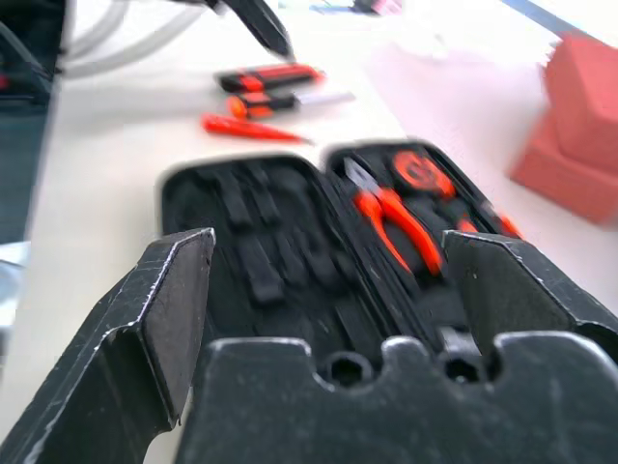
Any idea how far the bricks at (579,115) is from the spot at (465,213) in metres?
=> 0.177 m
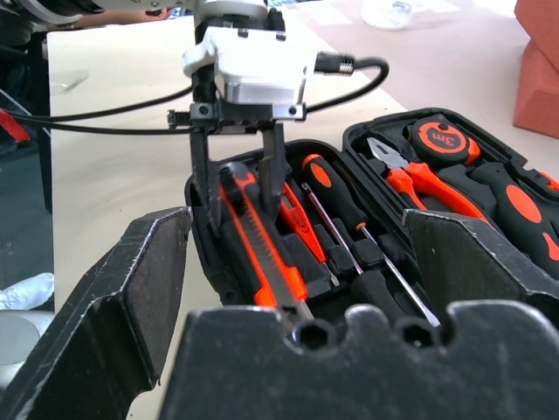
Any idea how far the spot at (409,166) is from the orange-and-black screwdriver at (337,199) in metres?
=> 0.077 m
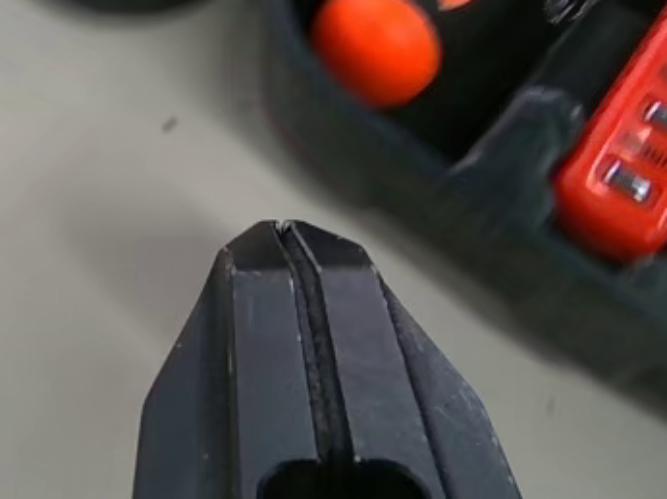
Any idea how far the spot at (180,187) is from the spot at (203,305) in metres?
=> 0.055 m
